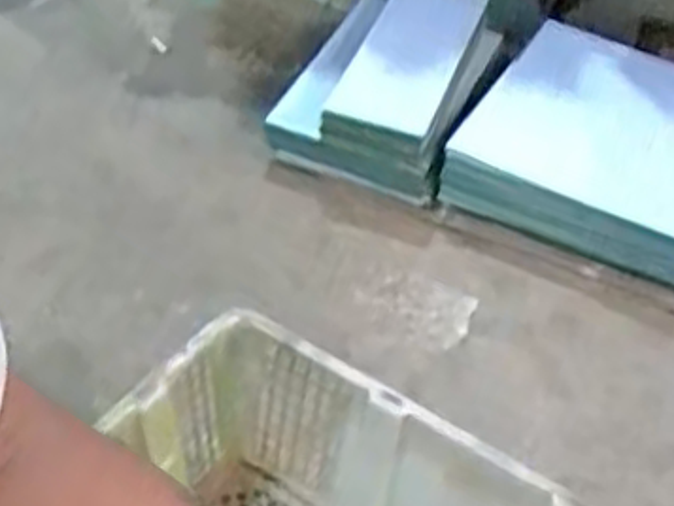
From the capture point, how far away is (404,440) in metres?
0.84

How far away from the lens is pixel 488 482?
0.81 meters

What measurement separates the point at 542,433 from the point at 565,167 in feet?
1.28

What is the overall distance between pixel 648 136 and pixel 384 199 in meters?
0.32

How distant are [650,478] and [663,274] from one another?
24.1 cm

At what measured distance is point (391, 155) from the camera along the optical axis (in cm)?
119.0

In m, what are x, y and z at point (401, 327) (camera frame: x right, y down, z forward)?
(0.068, 0.079, 1.135)

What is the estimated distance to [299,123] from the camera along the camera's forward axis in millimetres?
1228

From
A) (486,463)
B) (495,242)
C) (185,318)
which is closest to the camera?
(486,463)

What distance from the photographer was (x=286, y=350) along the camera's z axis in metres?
0.86

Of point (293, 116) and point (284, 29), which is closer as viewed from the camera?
point (293, 116)

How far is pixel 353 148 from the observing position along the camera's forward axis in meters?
1.21

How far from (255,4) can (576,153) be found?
537 mm

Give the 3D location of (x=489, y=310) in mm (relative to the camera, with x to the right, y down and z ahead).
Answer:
(166, 62, 1159)

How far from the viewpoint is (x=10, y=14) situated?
1470mm

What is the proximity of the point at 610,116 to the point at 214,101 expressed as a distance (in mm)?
499

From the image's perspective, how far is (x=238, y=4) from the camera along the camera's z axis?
1.54 meters

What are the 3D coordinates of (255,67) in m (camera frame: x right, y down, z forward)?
(-0.110, -0.253, 1.460)

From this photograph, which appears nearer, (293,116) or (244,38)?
(293,116)

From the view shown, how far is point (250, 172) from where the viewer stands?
4.275ft

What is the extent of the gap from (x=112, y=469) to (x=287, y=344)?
1.859ft

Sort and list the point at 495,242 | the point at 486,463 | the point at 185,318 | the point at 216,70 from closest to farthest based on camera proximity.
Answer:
the point at 486,463, the point at 185,318, the point at 495,242, the point at 216,70
